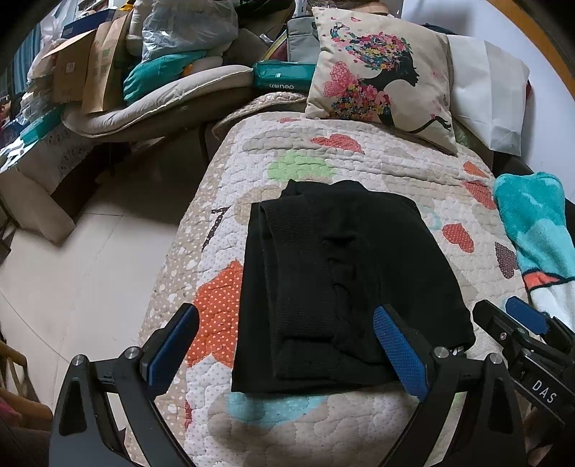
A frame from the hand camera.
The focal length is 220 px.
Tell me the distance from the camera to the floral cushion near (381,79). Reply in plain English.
Approximately 33.5 centimeters.
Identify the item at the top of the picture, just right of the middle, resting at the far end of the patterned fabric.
It is a cream cushion with a floral design in red, pink and black.
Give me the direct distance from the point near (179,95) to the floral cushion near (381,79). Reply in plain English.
roughly 43.9 centimeters
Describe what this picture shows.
A folded piece of black fabric lies on a colourful patterned cover, with a floral cushion and assorted bags and household items behind it and black gripper fingers with blue parts in the foreground.
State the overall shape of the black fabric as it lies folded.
Roughly rectangular, with uneven edges
